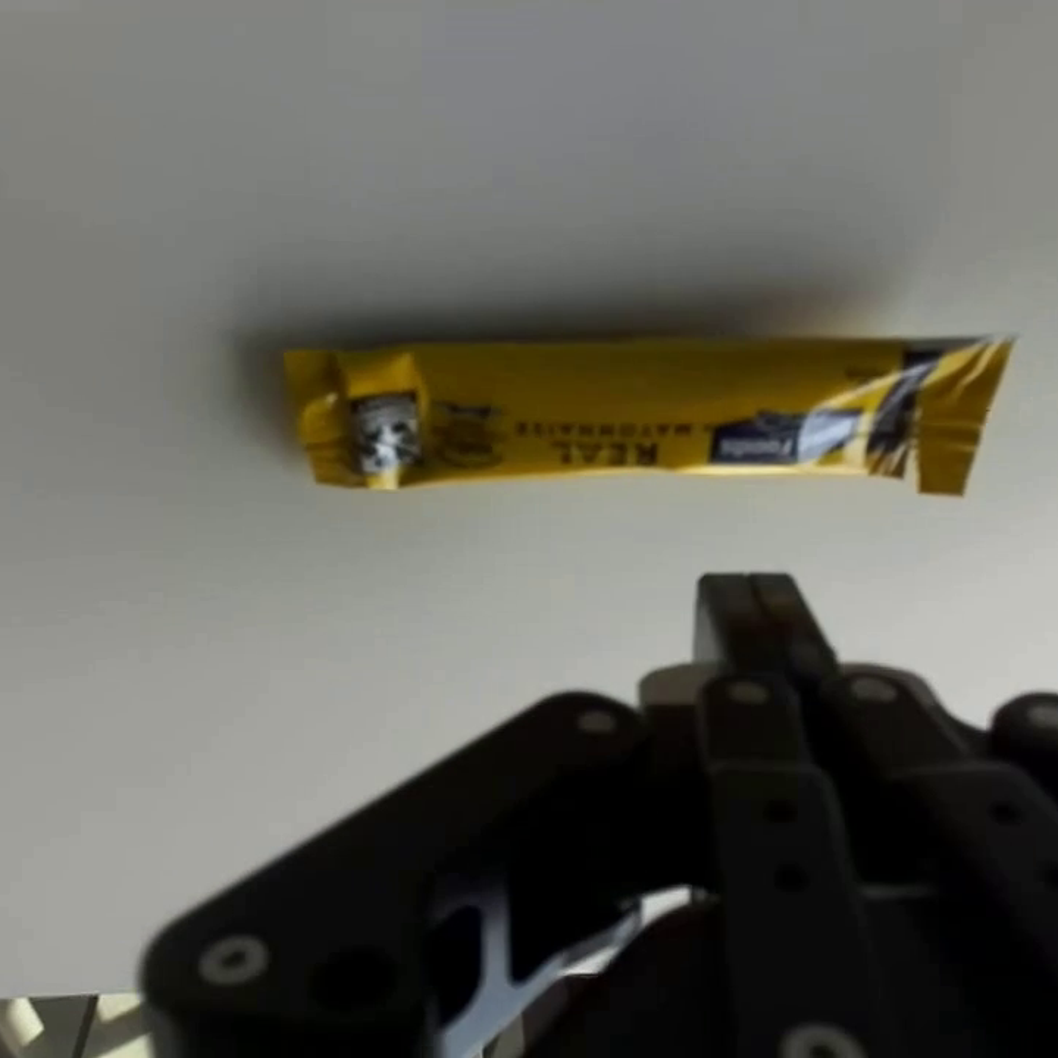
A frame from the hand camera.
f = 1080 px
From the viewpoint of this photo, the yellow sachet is 161mm away.
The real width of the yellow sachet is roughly 20mm.
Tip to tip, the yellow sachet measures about 107mm.
